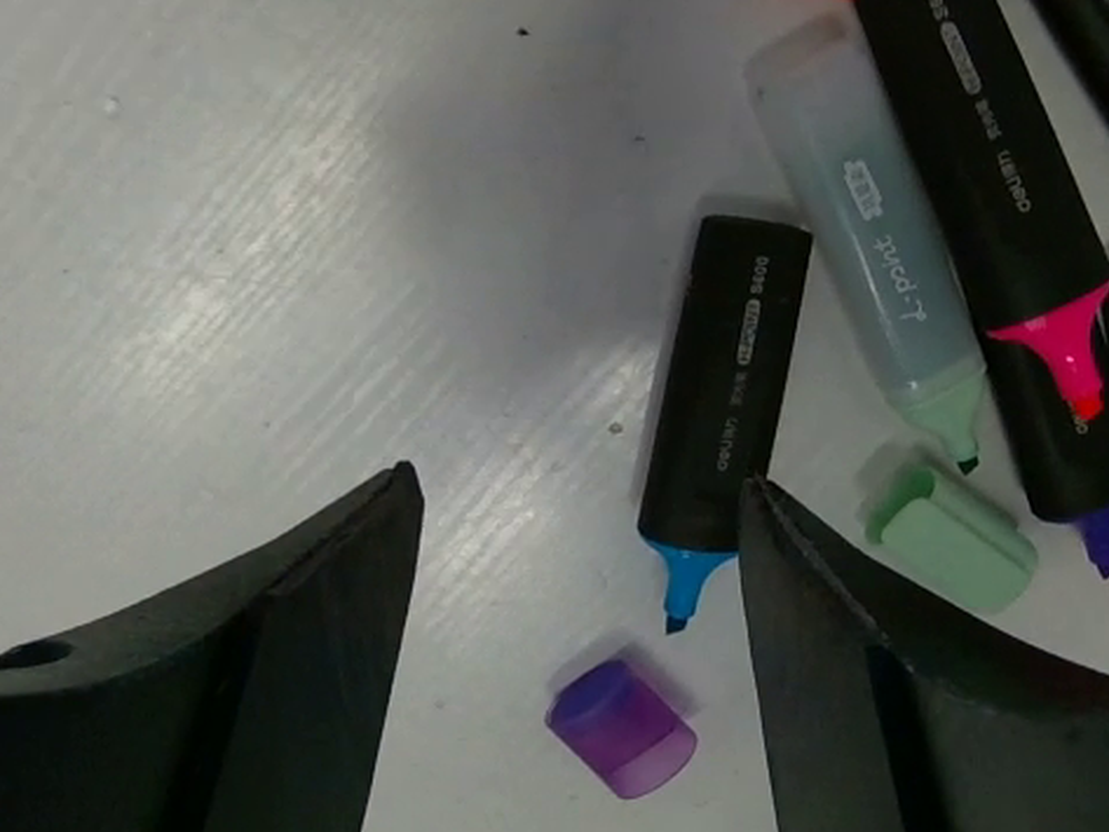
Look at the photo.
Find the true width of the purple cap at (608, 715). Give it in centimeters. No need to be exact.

3

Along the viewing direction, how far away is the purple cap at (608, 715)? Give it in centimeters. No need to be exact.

23

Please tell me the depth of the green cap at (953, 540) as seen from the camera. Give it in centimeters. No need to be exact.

21

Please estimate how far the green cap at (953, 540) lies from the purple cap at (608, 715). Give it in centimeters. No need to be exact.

9

